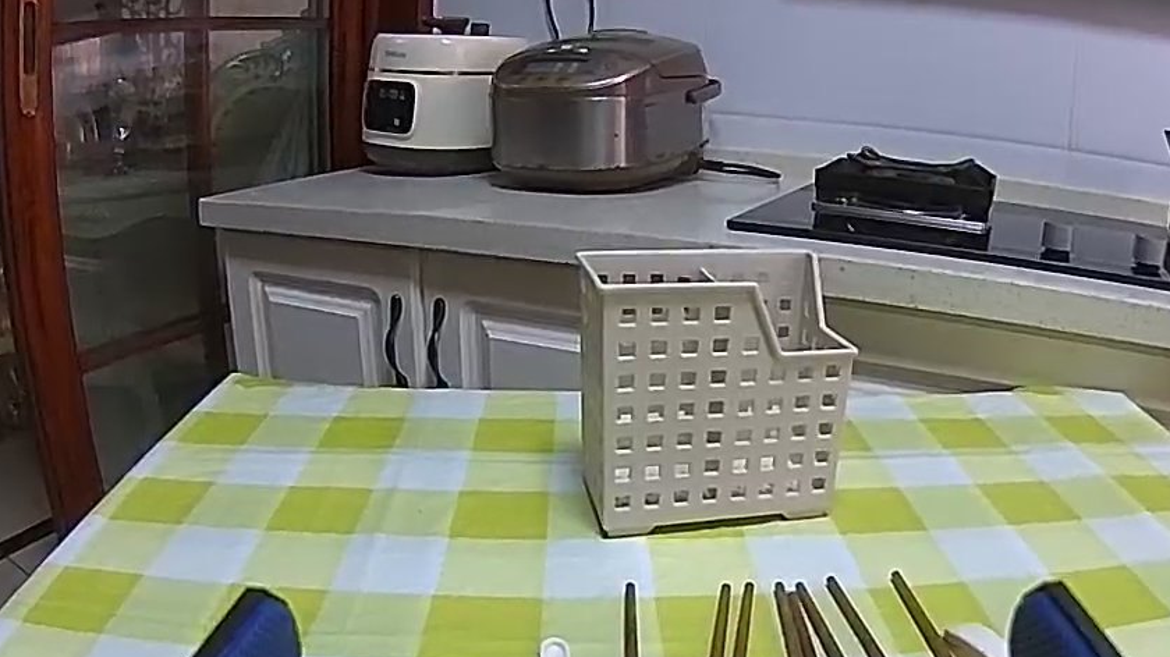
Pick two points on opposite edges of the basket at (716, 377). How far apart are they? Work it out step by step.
Actual span ≈ 16.2 cm
Edge pixels: (715, 249), (722, 519)
Span in the image = √((722 − 715)² + (519 − 249)²) = 270 px
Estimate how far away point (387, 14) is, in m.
1.530
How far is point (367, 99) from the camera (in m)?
1.274
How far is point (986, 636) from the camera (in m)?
0.371
